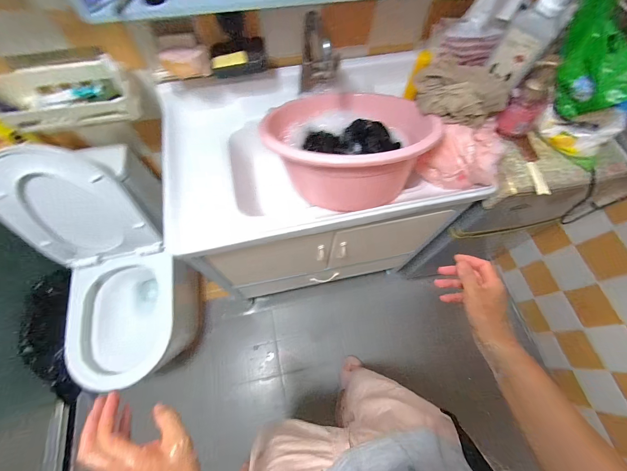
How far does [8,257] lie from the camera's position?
97.4 centimetres

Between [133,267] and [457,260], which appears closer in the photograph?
[457,260]

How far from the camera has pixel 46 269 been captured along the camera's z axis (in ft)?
3.492

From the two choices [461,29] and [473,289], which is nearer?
[473,289]

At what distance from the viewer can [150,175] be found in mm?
988

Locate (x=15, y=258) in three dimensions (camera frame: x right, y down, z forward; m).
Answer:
(-1.089, 0.083, 0.993)

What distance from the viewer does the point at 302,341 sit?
4.225ft

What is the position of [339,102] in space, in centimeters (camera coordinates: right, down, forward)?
(7.6, -38.3, 78.4)

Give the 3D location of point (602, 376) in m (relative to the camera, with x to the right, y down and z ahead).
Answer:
(1.183, 0.577, 1.112)

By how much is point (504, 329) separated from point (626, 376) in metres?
1.210

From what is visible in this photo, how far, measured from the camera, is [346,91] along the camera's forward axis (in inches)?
31.07

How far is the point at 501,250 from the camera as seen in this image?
57.76 inches

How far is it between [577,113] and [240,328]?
1426 millimetres

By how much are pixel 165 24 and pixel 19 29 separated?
32.3cm

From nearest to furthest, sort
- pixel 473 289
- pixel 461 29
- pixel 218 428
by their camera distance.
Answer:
pixel 473 289, pixel 461 29, pixel 218 428

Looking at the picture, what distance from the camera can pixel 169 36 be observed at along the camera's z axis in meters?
0.651

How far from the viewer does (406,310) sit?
113.3 cm

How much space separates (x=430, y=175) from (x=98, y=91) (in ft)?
2.859

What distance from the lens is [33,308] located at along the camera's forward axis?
39.99 inches

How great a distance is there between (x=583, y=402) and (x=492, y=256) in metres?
0.729

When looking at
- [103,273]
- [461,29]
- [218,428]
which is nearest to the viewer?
[461,29]

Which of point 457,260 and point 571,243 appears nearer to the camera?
point 457,260

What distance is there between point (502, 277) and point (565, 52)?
3.906 ft
